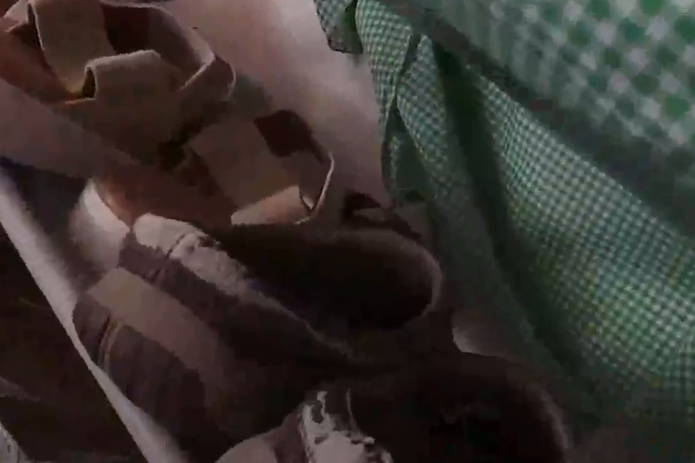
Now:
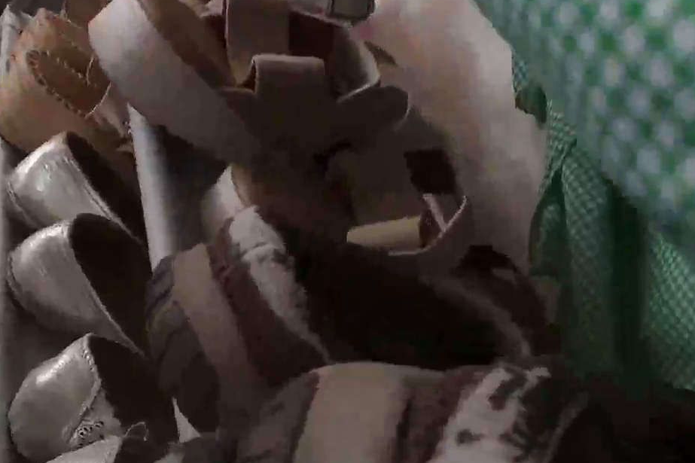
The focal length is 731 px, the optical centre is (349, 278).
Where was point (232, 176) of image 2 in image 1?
[95, 190]
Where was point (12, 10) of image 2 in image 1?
out of view
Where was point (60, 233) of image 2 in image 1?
out of view
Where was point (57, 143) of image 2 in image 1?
out of view
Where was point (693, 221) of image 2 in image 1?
out of view
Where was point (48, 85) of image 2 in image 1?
out of view
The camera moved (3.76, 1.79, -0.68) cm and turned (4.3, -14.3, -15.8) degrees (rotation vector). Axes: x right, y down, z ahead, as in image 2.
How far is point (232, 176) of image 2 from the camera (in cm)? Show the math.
Same point in image 1: (95, 190)
Lens distortion: small
With the camera's turn undone = (95, 190) rotated by (-4.3, 14.3, 15.8) degrees = (310, 210)
Disparity in x = 310 − 232 = 78 px
Pixels from centre = 310 − 349 = -39 px
Depth = (focal length × move right − pixels from centre × move ahead) ÷ disparity = (731 × 3.76 − (-39) × (-0.68)) ÷ 78 = (2748.56 − 26.52) ÷ 78 = 2722.04 ÷ 78 = 34.9 cm
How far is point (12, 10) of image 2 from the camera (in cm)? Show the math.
Same point in image 1: out of view, so can't triangulate
Depth by eye ≈ 66.3 cm
